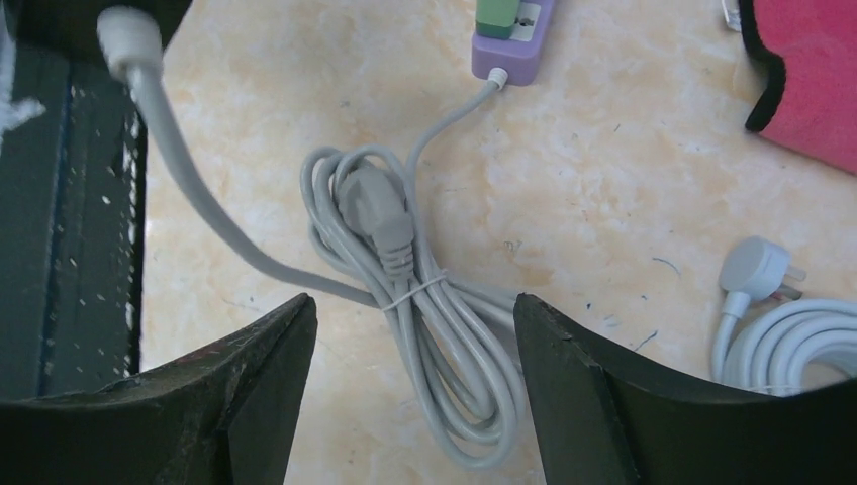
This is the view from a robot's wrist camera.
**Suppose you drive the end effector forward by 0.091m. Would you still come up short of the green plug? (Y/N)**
Y

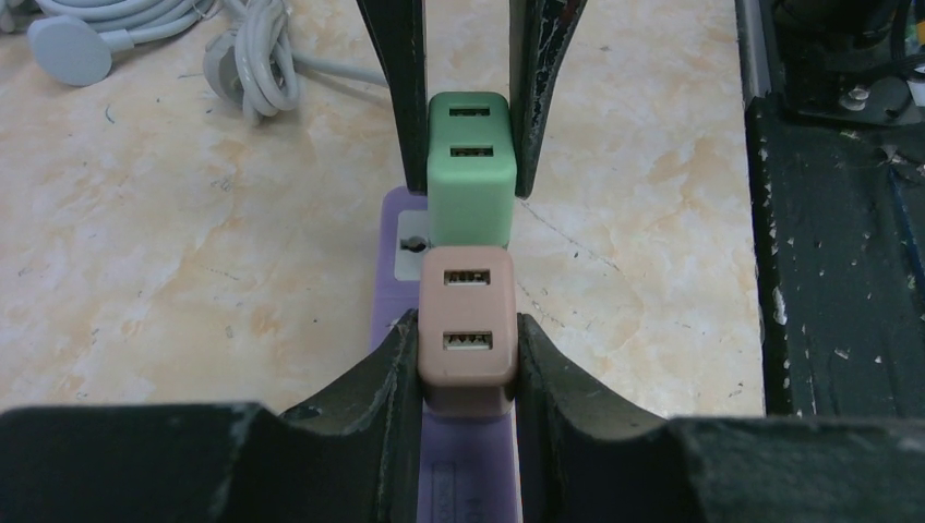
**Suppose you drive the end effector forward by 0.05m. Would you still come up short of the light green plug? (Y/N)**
N

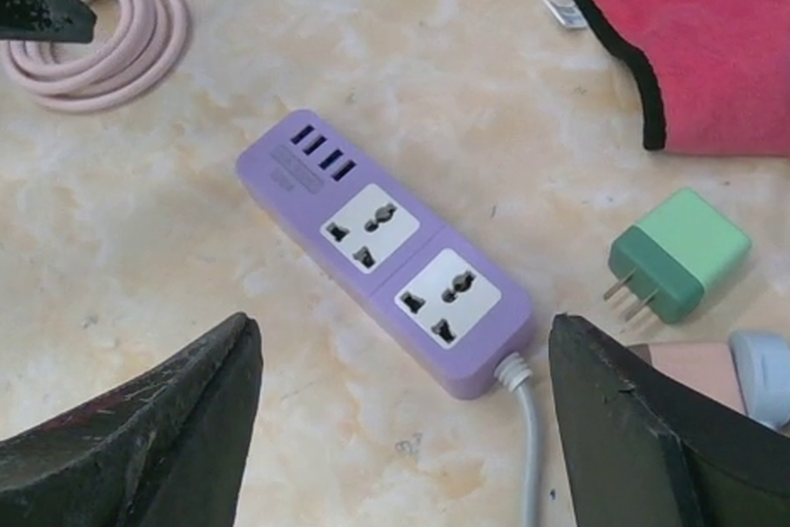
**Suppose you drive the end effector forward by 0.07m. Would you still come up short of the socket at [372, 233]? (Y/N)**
Y

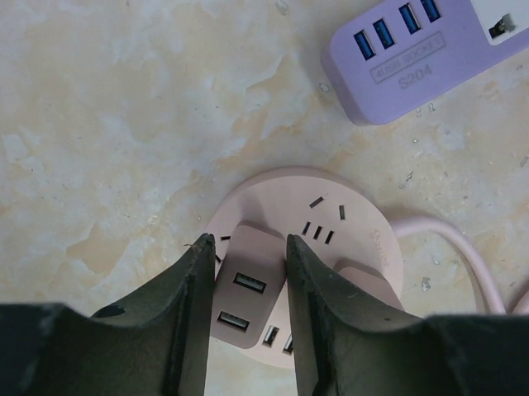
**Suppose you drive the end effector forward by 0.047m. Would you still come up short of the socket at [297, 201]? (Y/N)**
N

